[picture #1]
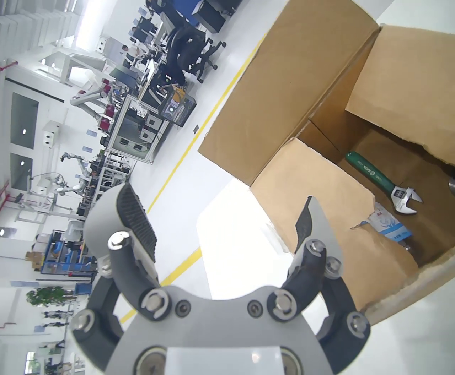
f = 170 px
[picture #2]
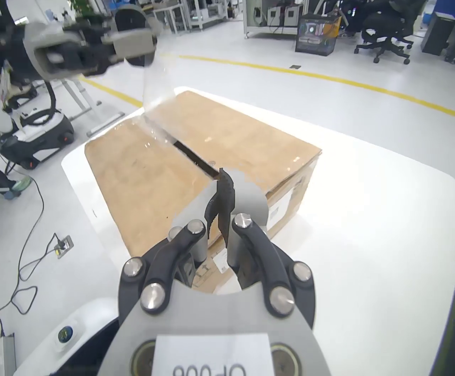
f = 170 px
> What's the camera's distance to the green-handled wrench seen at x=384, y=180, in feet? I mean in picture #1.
0.9 feet.
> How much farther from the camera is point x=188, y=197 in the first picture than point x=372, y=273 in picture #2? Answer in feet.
5.8 feet.
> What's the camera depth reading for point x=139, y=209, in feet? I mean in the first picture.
0.3 feet.
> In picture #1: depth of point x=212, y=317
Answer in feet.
0.2 feet.
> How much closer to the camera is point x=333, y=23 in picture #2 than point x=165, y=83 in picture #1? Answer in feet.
3.3 feet.
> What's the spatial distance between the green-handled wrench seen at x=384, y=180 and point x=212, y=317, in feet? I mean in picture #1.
1.2 feet.
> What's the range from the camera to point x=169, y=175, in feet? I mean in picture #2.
0.7 feet.
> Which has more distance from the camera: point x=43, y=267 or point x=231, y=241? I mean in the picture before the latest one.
Point x=43, y=267.
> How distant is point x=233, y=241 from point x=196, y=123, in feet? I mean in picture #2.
0.8 feet.
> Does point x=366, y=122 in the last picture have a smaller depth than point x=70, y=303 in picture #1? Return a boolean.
True
